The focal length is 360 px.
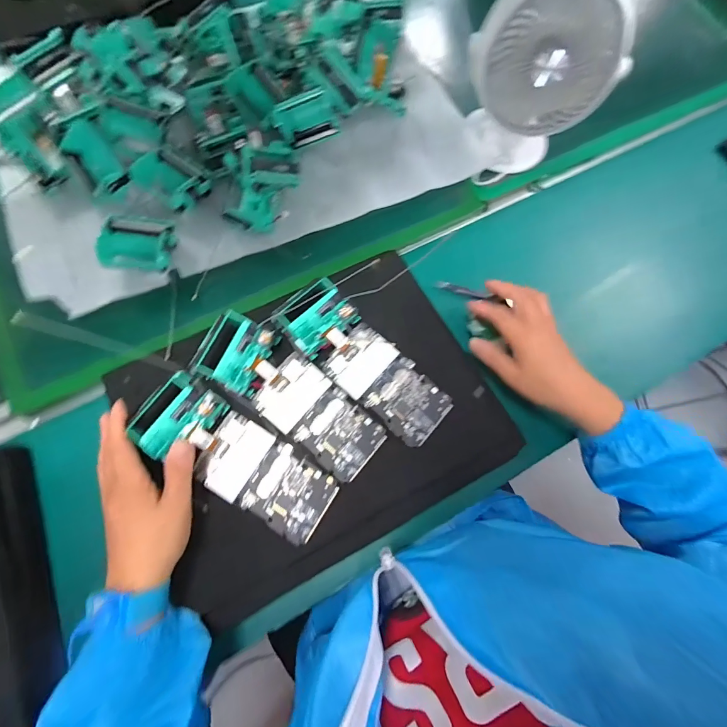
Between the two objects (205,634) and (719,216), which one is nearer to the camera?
(205,634)

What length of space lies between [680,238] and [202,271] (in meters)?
0.83

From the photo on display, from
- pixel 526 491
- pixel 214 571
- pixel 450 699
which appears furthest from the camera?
pixel 526 491

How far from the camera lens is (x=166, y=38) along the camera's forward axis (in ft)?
1.59

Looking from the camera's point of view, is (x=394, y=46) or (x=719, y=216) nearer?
(x=394, y=46)

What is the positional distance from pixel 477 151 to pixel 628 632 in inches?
20.77

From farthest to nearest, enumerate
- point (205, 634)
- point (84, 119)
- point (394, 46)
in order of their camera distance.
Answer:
point (394, 46), point (84, 119), point (205, 634)

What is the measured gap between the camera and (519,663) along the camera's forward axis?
192 mm

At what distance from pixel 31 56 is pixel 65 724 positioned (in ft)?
2.25

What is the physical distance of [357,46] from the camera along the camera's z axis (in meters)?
0.51

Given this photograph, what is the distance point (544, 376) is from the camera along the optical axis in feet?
1.18

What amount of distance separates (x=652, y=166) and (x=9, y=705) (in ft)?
3.54

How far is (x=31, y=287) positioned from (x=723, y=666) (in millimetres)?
650

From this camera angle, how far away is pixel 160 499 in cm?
29.9

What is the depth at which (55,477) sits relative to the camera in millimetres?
380

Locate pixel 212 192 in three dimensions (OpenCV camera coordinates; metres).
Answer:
(-0.190, -0.217, 0.458)

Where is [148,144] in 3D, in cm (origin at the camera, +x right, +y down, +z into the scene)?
(-27.7, -28.1, 46.6)

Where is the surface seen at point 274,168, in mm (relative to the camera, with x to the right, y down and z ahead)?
(-104, -228, 423)

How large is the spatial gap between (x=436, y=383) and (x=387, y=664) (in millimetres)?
238

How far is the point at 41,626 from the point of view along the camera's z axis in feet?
1.03

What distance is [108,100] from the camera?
427 mm

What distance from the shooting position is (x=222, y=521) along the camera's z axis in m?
0.34
